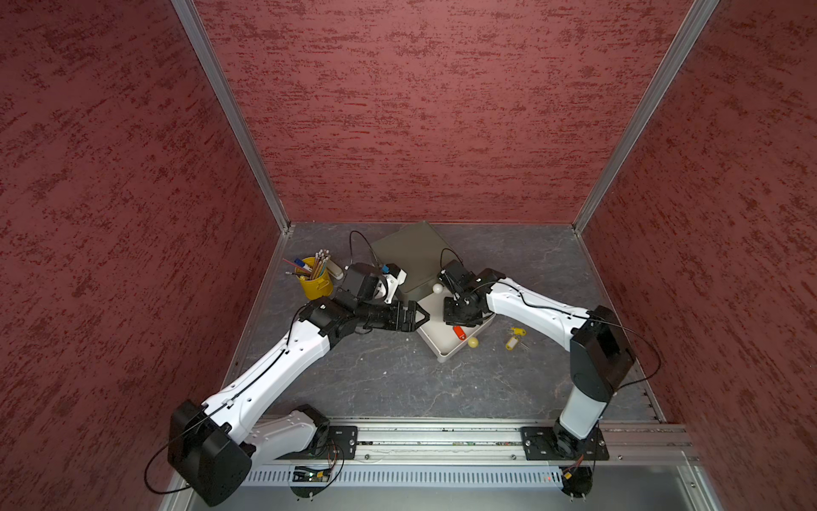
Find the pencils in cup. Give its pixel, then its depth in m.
(313, 272), 0.937 m
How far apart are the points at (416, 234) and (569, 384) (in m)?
0.602
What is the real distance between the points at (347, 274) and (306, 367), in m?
0.174
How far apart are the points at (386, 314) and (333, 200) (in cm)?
67.5
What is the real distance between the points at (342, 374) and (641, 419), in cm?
80.2
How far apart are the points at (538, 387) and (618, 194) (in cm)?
69.6
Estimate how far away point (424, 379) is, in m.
0.858
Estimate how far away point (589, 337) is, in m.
0.464
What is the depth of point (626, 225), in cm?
100.3
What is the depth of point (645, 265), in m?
0.919
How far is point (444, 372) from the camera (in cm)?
86.8
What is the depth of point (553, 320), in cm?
51.2
